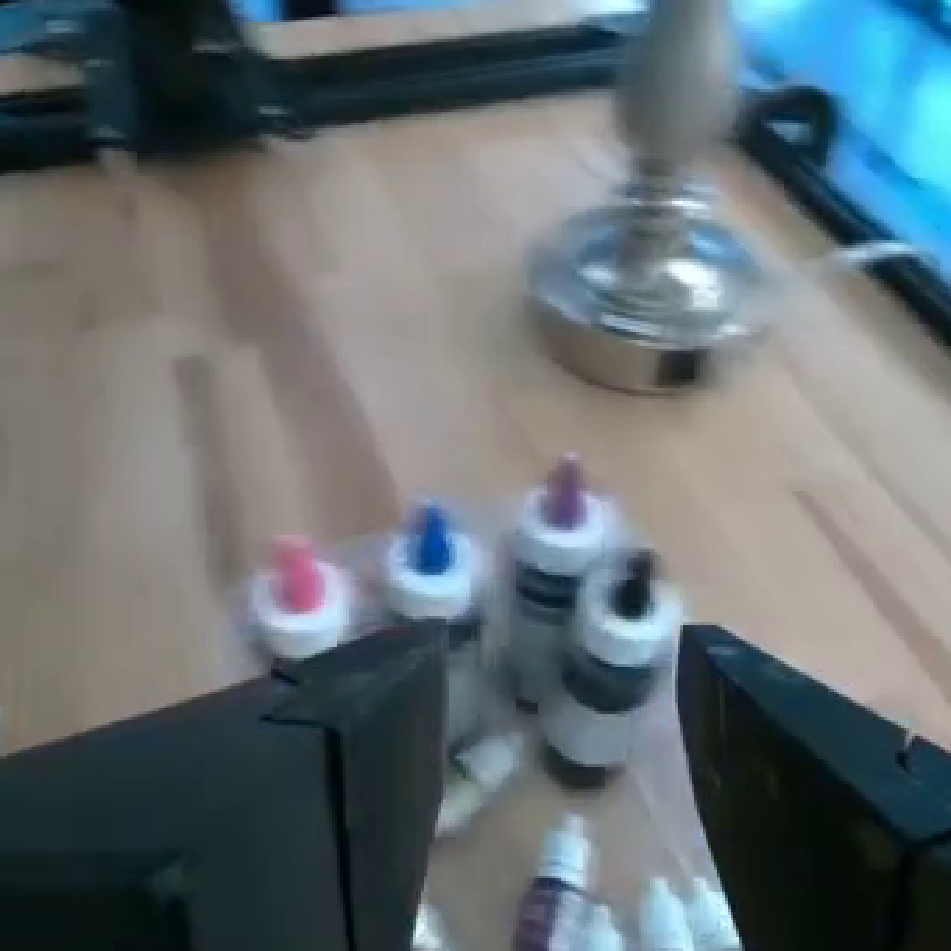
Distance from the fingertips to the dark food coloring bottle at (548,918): 21.2 centimetres.
